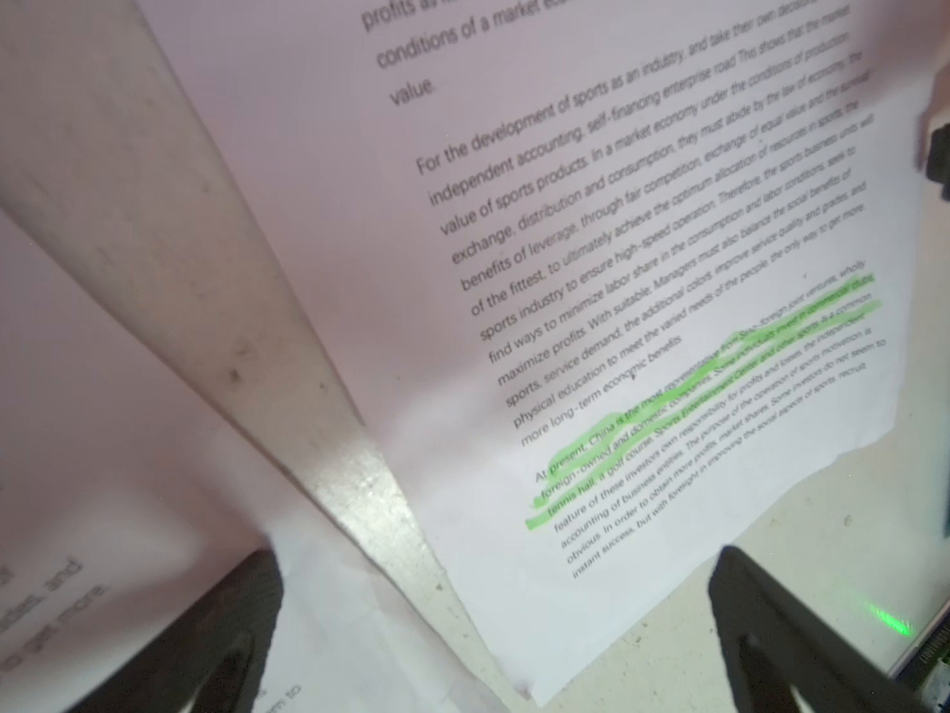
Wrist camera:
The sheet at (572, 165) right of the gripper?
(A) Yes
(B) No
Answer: (A)
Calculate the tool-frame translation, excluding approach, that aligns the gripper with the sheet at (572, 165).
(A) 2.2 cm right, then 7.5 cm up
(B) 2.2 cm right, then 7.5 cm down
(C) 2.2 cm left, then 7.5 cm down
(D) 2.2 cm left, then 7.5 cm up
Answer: (A)
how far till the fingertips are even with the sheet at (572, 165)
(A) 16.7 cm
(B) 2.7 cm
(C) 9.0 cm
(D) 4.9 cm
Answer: (D)
